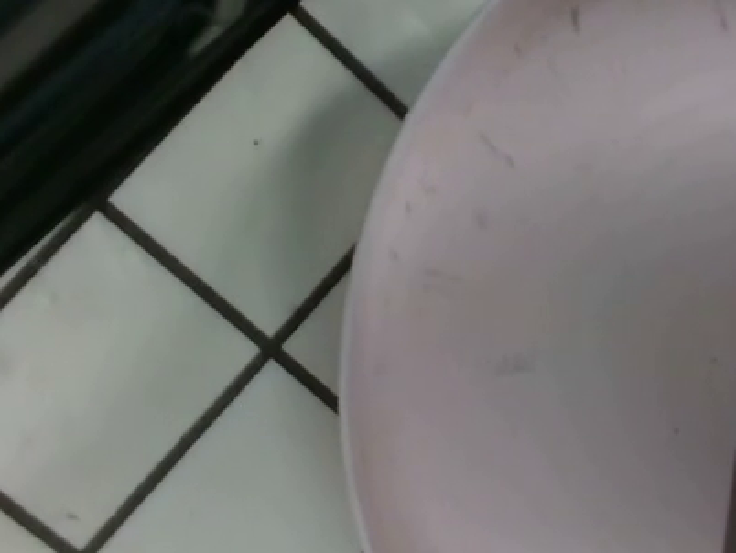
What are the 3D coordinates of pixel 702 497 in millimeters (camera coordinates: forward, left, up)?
(232, -70, -46)

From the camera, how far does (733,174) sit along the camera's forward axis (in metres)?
0.233

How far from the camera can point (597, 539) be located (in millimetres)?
229

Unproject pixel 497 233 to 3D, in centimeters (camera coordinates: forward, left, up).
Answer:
(22.4, -2.6, 0.9)

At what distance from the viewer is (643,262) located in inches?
9.07

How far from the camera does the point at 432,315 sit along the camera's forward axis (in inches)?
8.71

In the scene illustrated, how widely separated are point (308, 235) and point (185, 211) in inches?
0.97

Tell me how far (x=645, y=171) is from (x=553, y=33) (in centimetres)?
3.6

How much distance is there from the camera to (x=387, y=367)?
21.9cm

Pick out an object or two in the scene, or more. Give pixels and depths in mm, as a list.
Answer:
- pink plate (638, 268): 230 mm

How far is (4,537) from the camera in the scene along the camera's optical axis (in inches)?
8.51

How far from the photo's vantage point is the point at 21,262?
0.718 ft

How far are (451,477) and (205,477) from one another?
4.8 centimetres

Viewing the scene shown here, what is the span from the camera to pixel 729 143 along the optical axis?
0.232 meters
